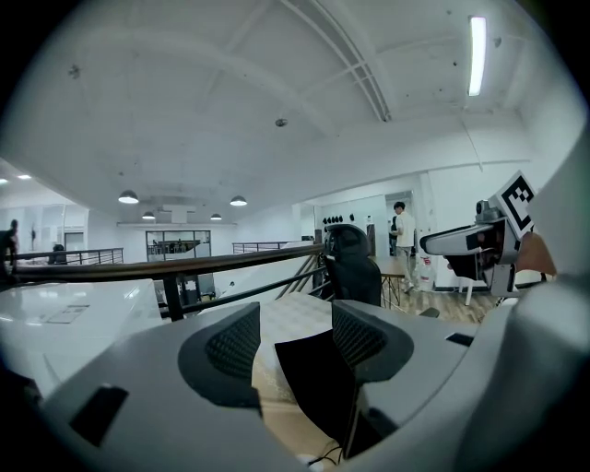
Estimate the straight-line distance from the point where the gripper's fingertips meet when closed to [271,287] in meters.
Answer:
0.829

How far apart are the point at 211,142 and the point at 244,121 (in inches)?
38.92

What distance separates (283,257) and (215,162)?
3898mm

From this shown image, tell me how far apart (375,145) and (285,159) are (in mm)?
2490

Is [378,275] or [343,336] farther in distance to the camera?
[378,275]

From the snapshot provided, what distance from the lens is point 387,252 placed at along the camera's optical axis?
4.028 metres

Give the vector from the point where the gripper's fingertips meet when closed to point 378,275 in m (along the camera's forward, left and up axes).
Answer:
(0.362, -0.301, -0.099)

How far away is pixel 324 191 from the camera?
11.177 ft

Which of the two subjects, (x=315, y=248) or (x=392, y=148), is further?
(x=392, y=148)

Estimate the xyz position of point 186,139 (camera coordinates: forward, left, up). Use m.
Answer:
(2.260, 2.455, 2.135)

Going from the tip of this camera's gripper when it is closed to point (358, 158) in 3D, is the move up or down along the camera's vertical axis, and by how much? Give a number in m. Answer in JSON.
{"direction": "up", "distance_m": 1.796}

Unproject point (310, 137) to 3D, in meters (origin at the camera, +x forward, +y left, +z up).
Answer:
(3.041, -0.338, 2.417)

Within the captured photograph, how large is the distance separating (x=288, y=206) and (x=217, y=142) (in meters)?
2.727

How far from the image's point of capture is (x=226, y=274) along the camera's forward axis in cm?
568.1

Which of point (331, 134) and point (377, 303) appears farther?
point (331, 134)

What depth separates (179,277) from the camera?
0.499 metres

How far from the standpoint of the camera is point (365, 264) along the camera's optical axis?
0.512 metres

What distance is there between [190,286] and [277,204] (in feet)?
18.718

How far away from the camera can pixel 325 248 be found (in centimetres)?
71.4

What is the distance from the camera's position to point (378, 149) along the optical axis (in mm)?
2457

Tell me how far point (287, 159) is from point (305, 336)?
429.6 cm

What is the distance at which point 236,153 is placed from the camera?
3.167m

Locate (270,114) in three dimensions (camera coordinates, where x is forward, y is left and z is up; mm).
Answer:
(2231, 515, 2389)

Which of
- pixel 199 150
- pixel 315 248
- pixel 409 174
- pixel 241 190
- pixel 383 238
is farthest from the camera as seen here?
pixel 241 190

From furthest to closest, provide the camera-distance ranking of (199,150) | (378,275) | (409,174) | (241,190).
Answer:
(241,190) → (199,150) → (409,174) → (378,275)

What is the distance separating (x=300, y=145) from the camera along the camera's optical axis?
10.767 feet

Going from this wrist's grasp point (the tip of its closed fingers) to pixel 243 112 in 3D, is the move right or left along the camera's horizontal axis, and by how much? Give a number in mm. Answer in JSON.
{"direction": "left", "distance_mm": 1013}
